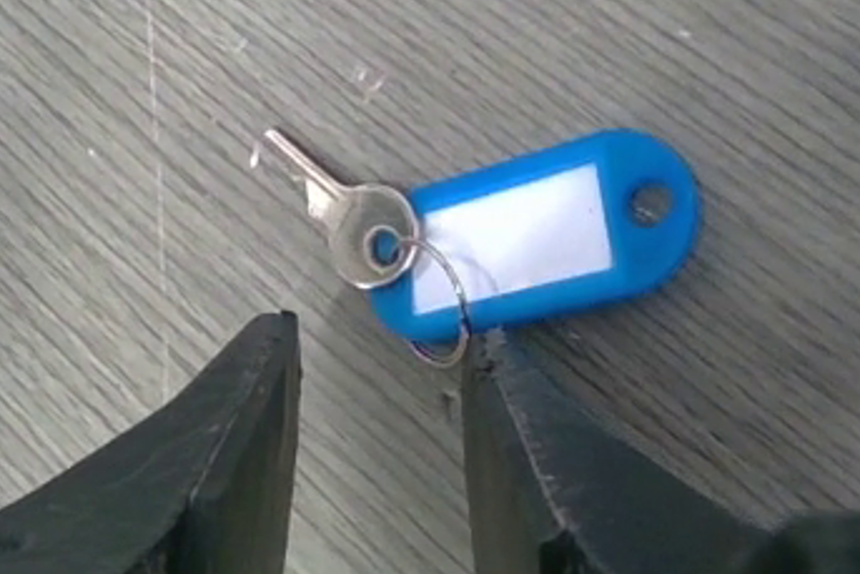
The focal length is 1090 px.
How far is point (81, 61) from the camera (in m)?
0.184
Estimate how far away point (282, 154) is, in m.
0.167
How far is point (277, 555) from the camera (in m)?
0.122
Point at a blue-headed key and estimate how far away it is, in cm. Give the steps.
Pixel: (562, 231)
Edges: (410, 271), (697, 192)
Span in the image = √((697 − 410)² + (271 − 192)²) = 298 px
Real span ≈ 4.0 cm
Distance from the camera = focal length × real span / span in the image = 1090 × 4.0 / 298 = 14.6 cm
